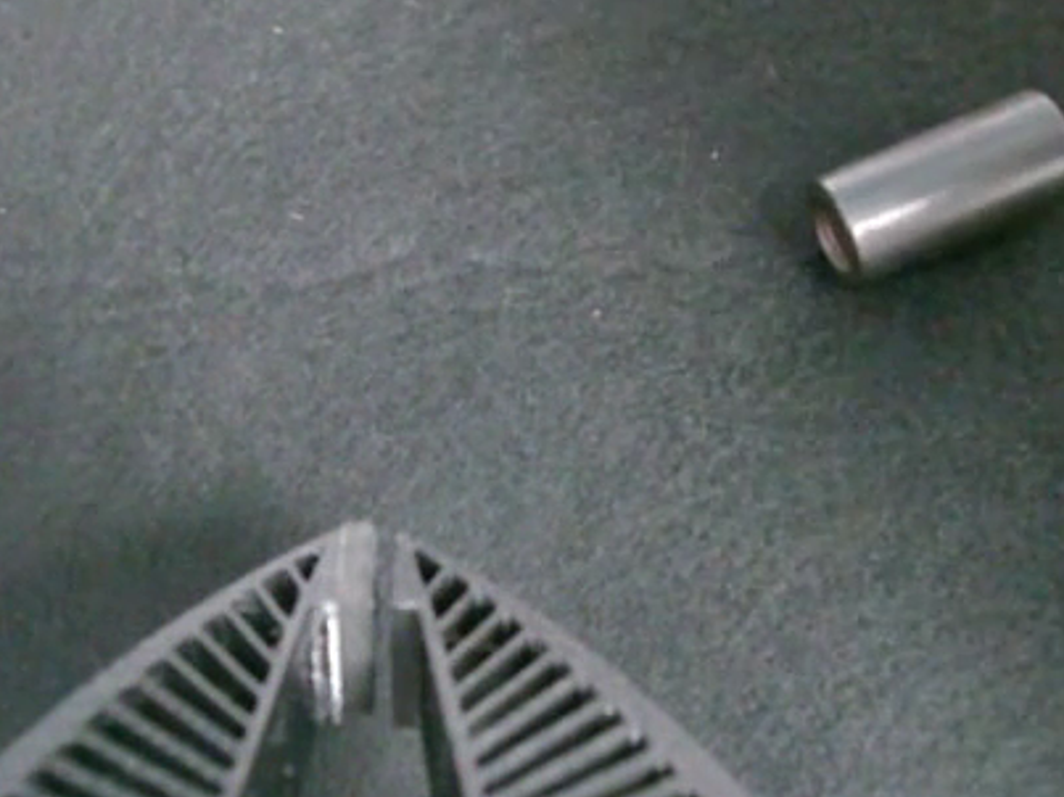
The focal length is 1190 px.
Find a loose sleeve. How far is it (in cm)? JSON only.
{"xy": [946, 183], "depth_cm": 17.1}
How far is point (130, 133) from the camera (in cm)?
22.8
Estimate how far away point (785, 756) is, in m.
0.159
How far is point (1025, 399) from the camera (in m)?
0.170
